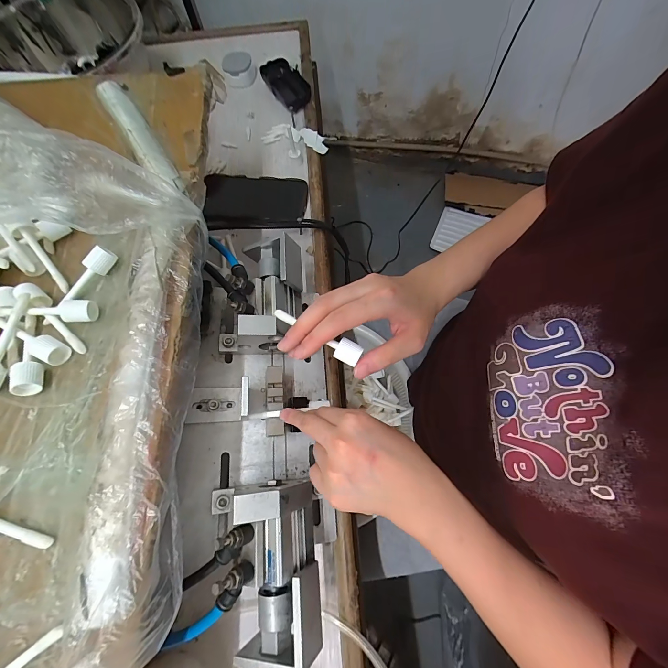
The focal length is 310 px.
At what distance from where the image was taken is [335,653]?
296 mm

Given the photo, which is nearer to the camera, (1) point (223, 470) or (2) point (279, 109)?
(1) point (223, 470)

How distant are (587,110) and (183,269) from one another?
129.5 cm

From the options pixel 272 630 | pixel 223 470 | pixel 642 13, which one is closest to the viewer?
pixel 272 630

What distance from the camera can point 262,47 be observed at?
0.625 m

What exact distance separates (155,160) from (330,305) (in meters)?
0.228

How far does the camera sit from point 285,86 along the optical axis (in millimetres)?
579

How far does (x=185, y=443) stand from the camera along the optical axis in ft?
0.994

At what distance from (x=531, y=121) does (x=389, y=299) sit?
4.494ft

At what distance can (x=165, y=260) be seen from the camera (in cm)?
26.1

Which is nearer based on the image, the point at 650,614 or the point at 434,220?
the point at 650,614

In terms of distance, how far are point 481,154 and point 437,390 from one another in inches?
54.89

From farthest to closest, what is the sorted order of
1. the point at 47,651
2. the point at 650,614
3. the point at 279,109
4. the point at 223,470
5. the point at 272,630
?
the point at 279,109
the point at 223,470
the point at 272,630
the point at 47,651
the point at 650,614

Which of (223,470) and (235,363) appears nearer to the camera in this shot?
(223,470)

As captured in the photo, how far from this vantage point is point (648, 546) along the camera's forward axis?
159mm

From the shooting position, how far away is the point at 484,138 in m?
1.279

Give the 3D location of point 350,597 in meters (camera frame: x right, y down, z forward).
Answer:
(0.017, 0.261, 0.303)

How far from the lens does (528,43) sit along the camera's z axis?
30.60 inches

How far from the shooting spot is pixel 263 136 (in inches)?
20.97

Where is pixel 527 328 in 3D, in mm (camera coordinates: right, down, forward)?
(144, -4, 227)

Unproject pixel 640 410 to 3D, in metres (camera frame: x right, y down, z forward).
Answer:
(0.163, 0.041, 0.163)

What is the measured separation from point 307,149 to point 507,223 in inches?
13.87

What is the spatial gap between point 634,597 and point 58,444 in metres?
0.374
